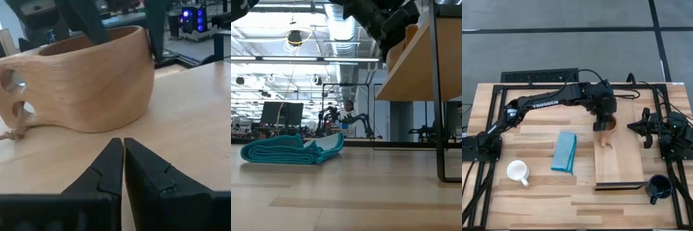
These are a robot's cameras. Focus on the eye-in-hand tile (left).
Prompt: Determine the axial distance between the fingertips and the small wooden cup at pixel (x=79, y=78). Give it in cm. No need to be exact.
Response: 5 centimetres.

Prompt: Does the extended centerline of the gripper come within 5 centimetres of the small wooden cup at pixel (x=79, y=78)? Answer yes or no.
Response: Yes.

